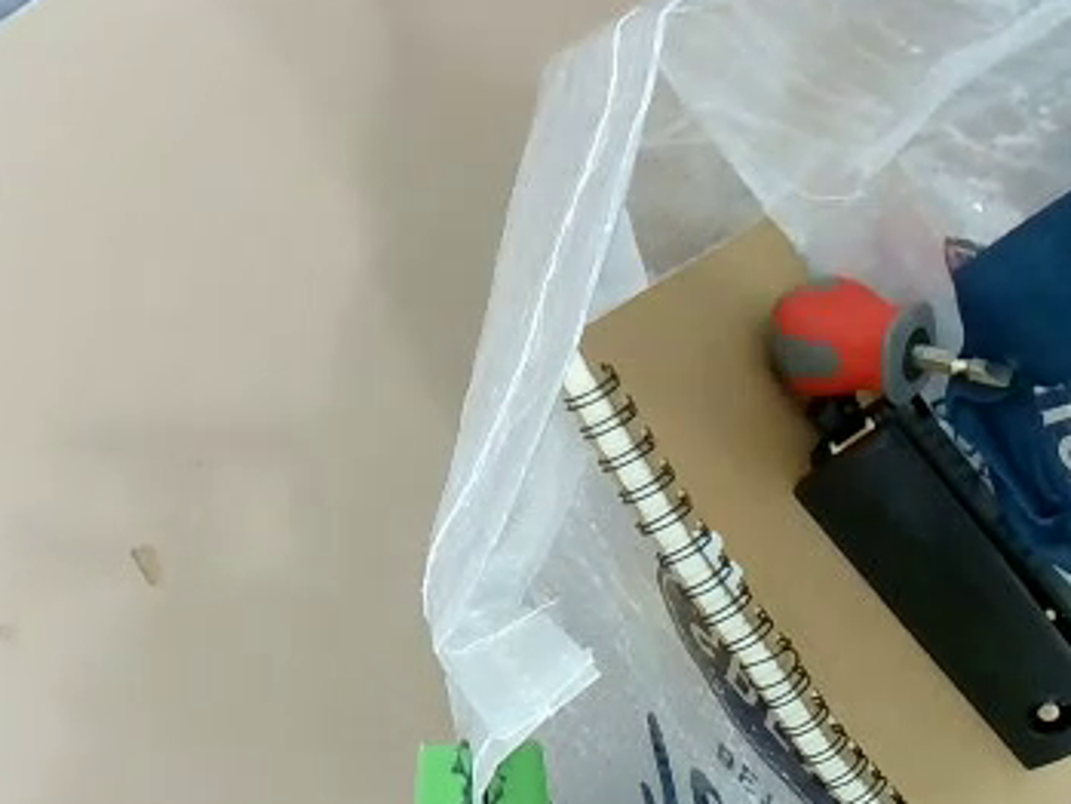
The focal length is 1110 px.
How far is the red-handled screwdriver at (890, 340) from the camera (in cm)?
26.5
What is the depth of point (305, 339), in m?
0.342
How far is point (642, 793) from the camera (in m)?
0.199
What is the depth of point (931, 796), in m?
0.253
